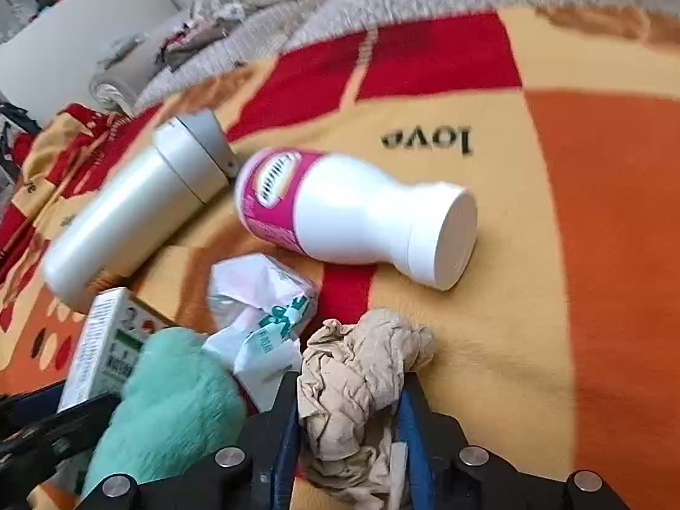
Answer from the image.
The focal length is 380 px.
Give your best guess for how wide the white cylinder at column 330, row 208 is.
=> 4.3 cm.
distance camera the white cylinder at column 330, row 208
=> 14.6 cm.
